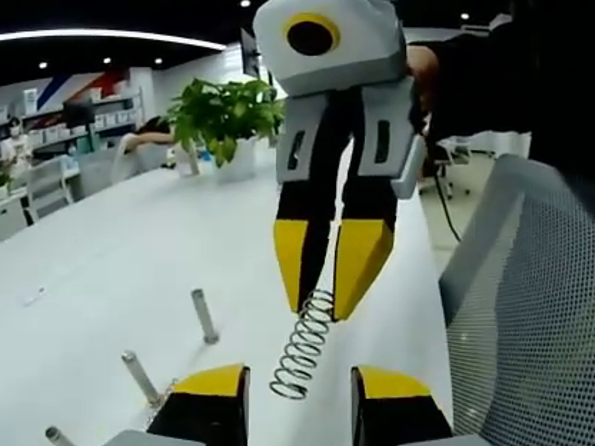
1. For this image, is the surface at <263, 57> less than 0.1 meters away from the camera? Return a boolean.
False
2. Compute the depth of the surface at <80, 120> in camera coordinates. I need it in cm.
311.4
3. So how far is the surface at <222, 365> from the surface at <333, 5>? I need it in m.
0.277
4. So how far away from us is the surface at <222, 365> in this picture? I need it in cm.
24.5
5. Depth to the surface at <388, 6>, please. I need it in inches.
5.1
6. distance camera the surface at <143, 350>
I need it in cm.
26.1
